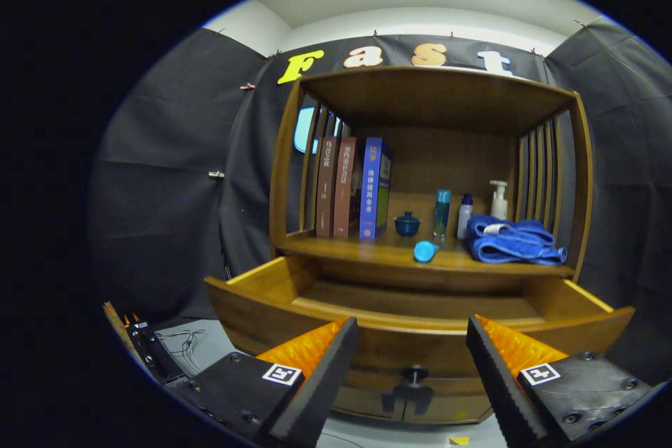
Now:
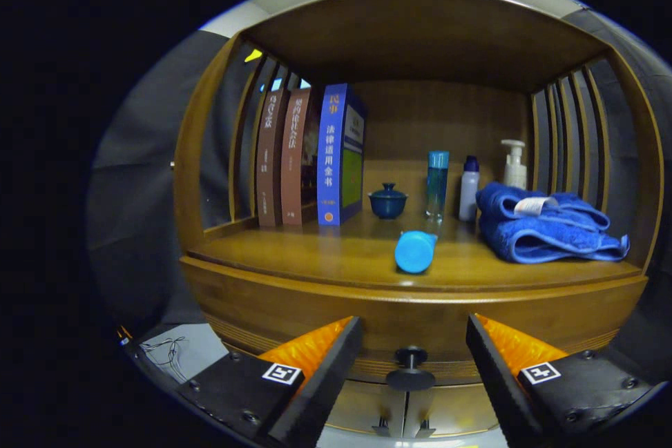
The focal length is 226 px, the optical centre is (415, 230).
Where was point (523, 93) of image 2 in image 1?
[514, 137]
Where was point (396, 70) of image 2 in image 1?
[415, 122]
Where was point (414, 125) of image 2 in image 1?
[427, 167]
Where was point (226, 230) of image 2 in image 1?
[298, 236]
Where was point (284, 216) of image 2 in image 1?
[335, 230]
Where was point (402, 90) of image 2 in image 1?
[419, 137]
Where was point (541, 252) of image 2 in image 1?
[499, 257]
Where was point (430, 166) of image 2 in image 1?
[437, 200]
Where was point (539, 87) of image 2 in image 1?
[525, 132]
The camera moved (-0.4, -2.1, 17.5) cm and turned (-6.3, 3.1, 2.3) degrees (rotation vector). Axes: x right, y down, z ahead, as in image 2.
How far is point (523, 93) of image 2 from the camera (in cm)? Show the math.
Match in image 1: (514, 137)
Lens distortion: too large to triangulate
Depth by eye: about 41.9 cm
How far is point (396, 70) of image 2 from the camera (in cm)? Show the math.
Match in image 1: (415, 122)
Lens distortion: too large to triangulate
Depth by eye: about 37.3 cm
